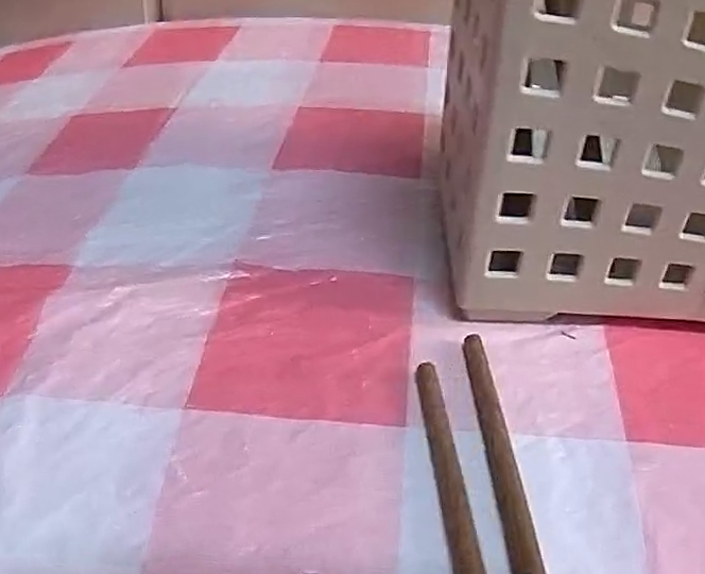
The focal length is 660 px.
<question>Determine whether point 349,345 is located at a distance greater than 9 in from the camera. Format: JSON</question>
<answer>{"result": false}</answer>
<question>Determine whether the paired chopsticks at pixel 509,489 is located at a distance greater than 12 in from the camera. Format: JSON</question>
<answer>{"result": false}</answer>
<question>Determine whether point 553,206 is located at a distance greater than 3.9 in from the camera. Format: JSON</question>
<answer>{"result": true}</answer>
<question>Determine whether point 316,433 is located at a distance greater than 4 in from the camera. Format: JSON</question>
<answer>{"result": true}</answer>
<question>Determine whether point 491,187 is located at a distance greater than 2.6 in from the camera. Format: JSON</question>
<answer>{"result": true}</answer>
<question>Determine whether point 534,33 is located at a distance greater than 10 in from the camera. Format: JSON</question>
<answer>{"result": false}</answer>
